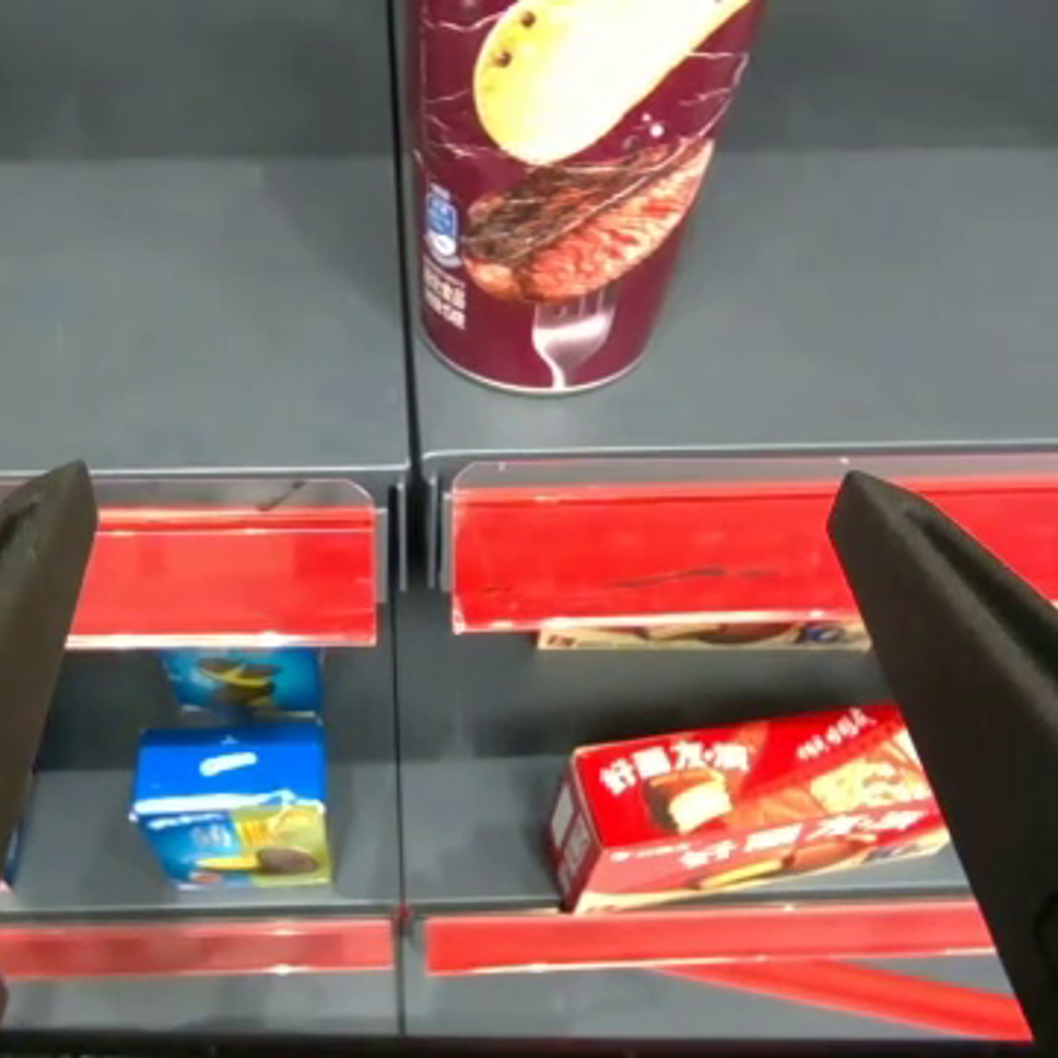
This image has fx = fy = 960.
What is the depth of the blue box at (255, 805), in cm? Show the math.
Physical size ≈ 9.6 cm
Edge pixels: (133, 811), (324, 802)
Size in the image = √((324 − 133)² + (811 − 802)²) = 191 px
Distance from the camera = focal length × physical size ÷ size in the image = 960 × 9.6 ÷ 191 = 48.3 cm
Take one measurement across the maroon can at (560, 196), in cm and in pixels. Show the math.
Physical size ≈ 6.4 cm
Edge pixels: (418, 196), (695, 196)
Size in the image = 695 − 418 = 277 px
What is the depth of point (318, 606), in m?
0.253
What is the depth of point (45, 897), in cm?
57.7
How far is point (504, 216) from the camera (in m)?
0.221
